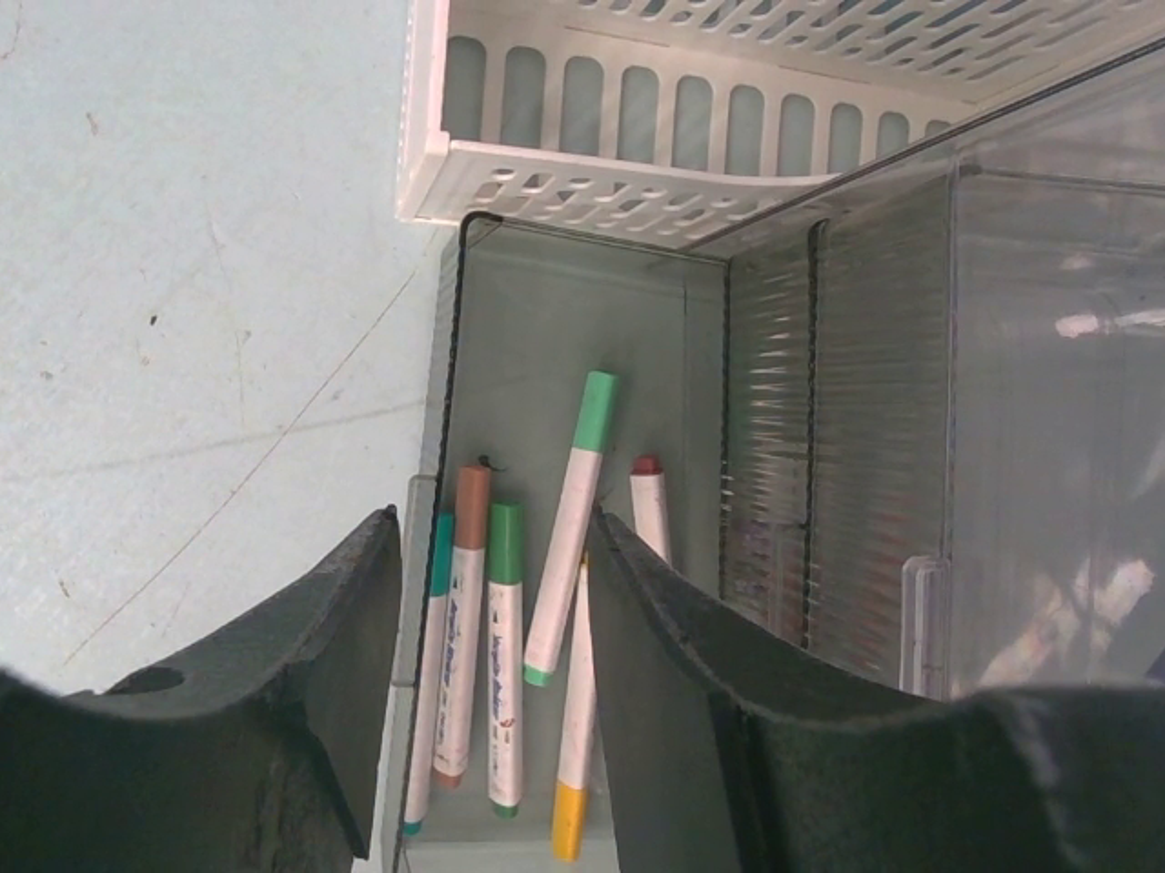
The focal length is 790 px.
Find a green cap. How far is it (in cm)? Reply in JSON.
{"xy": [599, 381], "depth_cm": 30.1}
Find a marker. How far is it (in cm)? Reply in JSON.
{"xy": [556, 586], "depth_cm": 30.1}
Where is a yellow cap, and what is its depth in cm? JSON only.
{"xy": [567, 795], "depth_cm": 30.9}
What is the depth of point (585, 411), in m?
0.302
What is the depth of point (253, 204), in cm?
28.6
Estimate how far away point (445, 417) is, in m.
0.305
